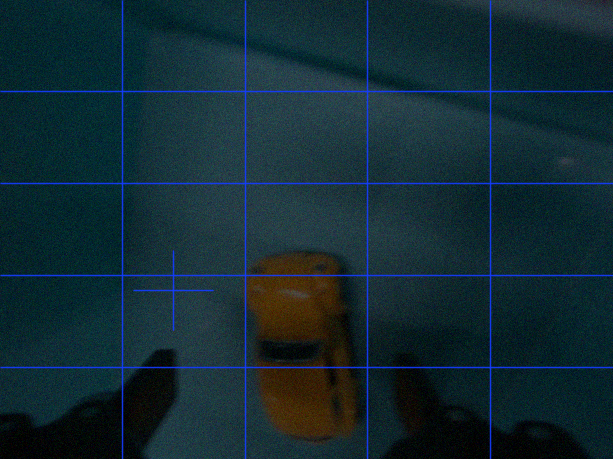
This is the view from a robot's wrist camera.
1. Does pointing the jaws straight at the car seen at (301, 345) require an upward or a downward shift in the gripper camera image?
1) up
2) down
1
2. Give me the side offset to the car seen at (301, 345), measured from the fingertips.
0.007 metres to the right.
